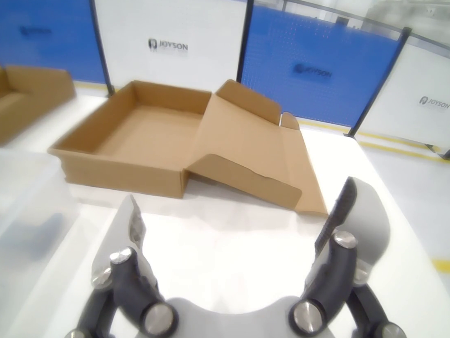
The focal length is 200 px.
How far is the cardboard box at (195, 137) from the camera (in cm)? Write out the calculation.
Physical span ≈ 49.1 cm
Endpoints: (81, 124), (306, 151)
Span in pixels = √((306 − 81)² + (151 − 124)²) = 227 px
Distance = focal length × physical span ÷ span in pixels = 200 × 49.1 ÷ 227 = 43.3 cm
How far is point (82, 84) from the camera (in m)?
2.31
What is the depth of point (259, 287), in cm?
26.1
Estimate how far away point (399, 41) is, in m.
1.78
